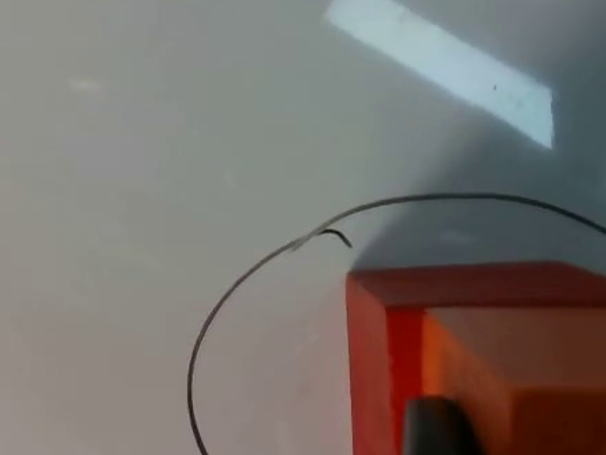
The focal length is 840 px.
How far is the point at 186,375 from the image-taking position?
0.19 m

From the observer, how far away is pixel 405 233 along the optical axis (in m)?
0.19

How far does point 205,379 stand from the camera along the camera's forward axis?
19.2cm

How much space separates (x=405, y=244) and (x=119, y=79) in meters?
0.07

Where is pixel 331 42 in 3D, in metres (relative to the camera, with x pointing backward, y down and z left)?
(-0.190, -0.042, -0.006)

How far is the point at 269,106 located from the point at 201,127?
1.6cm

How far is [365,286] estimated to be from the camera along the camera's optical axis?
166 millimetres

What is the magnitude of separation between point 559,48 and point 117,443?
0.441 feet

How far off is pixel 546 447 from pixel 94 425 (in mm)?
123

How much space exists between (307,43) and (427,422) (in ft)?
0.36

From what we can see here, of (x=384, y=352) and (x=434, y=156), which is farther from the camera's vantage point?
(x=434, y=156)

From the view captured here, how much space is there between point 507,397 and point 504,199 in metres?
0.10

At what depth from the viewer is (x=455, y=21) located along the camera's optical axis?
19.1cm

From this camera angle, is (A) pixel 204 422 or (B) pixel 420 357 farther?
(A) pixel 204 422

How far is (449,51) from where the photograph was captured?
0.628ft

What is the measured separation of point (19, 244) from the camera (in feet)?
0.62

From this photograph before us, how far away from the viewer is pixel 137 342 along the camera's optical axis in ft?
0.63

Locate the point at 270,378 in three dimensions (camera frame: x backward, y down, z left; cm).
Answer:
(-19.3, 3.4, 0.7)

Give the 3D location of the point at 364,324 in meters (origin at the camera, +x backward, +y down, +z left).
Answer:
(-0.164, 0.019, -0.012)

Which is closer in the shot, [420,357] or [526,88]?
[420,357]

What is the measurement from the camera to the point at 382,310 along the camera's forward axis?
5.67 inches
